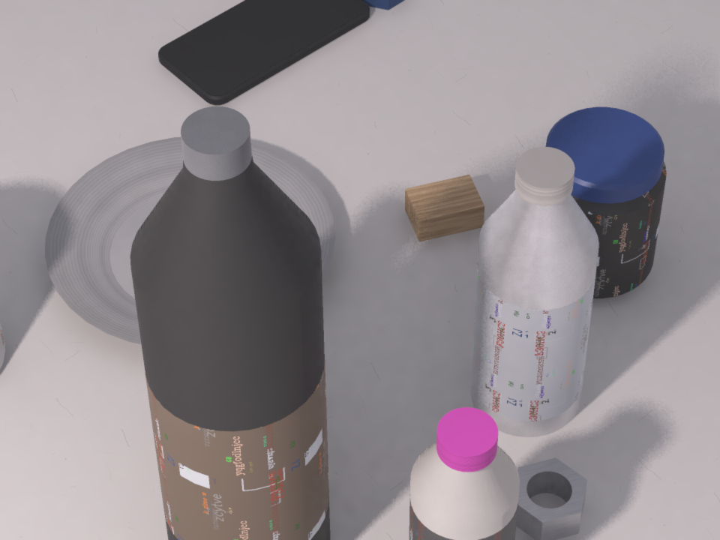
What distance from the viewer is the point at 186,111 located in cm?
132.6

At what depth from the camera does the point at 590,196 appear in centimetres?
114.7

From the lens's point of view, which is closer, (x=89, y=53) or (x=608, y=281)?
(x=608, y=281)

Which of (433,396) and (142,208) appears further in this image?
(142,208)

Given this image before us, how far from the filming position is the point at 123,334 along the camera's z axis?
1177 millimetres

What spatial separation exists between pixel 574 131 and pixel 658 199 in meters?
0.062

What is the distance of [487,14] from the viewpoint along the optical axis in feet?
4.557

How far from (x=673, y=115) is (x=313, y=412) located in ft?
1.457

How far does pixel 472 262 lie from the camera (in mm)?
1234

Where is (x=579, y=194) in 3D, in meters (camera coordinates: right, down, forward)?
(0.125, -0.043, 1.150)

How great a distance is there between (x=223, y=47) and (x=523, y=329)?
1.244 feet

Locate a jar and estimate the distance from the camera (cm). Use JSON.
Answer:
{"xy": [616, 190], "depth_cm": 114.1}

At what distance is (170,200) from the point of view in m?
0.893

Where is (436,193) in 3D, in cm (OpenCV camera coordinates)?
(4.7, -4.7, 124.7)

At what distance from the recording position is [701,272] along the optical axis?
1228mm

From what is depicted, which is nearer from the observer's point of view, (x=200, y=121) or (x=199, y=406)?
(x=200, y=121)

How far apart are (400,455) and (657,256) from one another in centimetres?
22.0

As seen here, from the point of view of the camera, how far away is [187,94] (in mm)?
1337

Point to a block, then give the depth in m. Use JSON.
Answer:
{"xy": [444, 208], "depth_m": 1.239}
